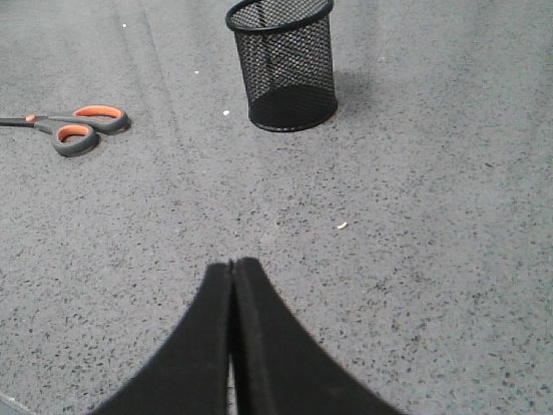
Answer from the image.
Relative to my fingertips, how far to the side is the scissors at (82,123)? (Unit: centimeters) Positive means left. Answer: +14.9
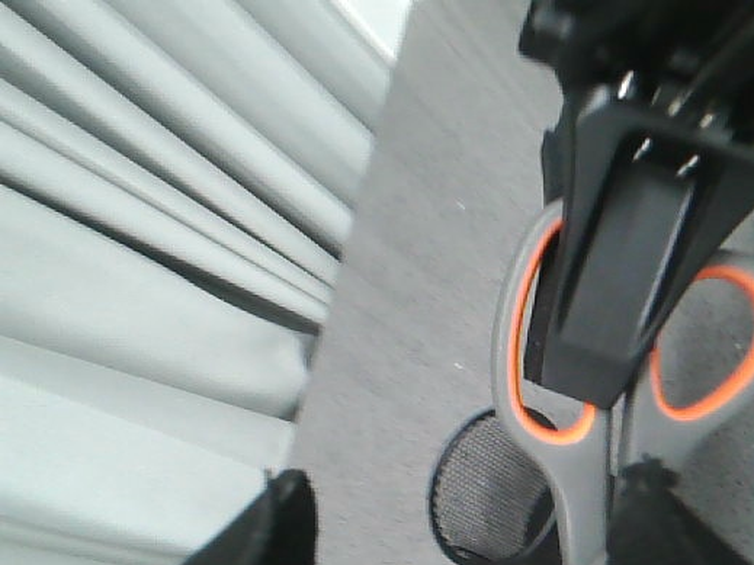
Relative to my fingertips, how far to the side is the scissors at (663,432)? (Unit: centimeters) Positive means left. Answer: -5.6
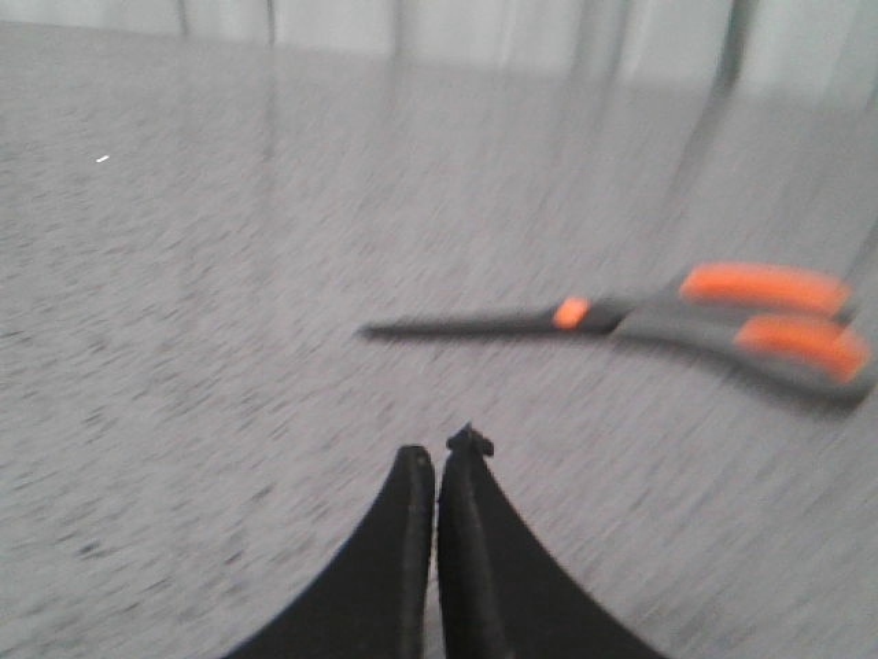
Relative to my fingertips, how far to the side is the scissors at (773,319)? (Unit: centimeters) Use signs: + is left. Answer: -13.7
